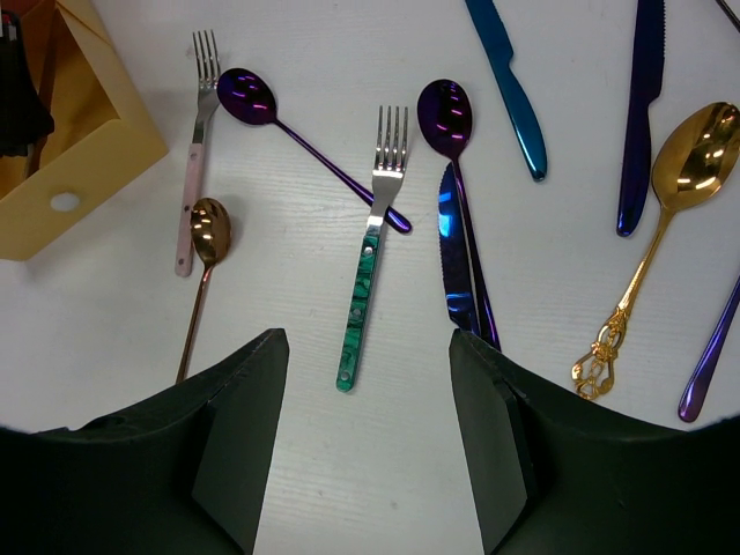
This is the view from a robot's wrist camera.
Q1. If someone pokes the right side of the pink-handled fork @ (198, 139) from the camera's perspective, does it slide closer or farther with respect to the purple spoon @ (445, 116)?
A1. farther

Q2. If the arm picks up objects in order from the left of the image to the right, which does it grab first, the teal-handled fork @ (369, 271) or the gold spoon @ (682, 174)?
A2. the teal-handled fork

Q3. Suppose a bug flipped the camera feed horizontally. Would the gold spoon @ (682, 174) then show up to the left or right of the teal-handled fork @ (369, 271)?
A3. left

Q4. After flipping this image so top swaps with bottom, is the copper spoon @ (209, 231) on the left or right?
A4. left

